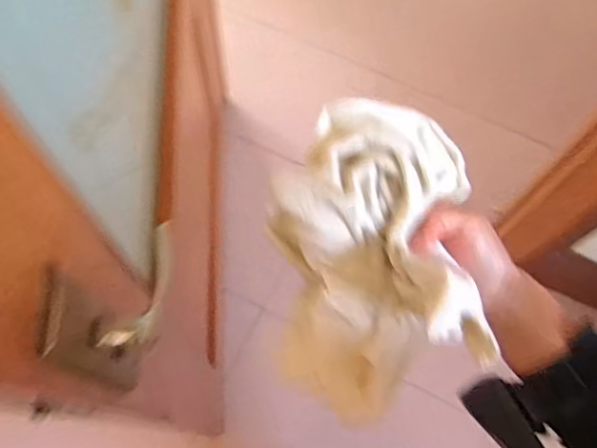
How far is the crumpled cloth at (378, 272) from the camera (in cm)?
40.6
